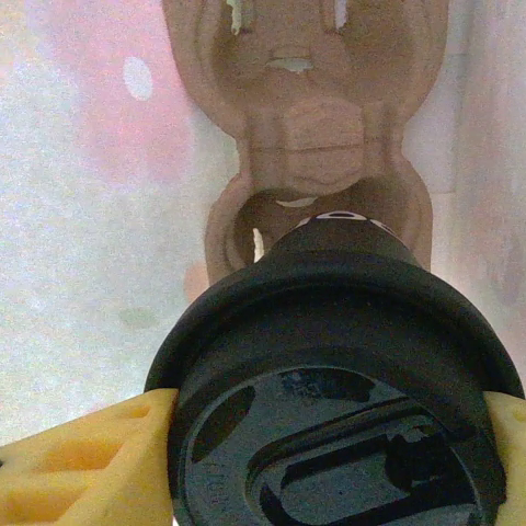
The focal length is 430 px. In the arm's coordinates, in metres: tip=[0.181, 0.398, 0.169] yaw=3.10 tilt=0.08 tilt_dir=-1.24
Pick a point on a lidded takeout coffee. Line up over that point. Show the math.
Lidded takeout coffee: pixel (334, 318)
Where the gripper would land: (332, 417)
Gap right in the image ≈ 0.001 m
Gap up in the image ≈ 0.028 m
Image right, in the arm's axes = (cos(yaw), sin(yaw)) = (cos(3.10), sin(3.10)) = (-0.999, 0.042)
Image up, in the arm's axes = (-sin(yaw), cos(yaw)) = (-0.042, -0.999)
Move = gap right × image right + gap up × image up = 0.001 × (-0.999, 0.042) + 0.028 × (-0.042, -0.999) = (-0.002, -0.028) m
Goal = tip + move = (0.181, 0.398) + (-0.002, -0.028) = (0.179, 0.370) m
Length of the move = √((-0.002)² + (-0.028)²) = 0.028 m
Lined up already (within 0.02 m)? 0.028 ≥ 0.02, so no
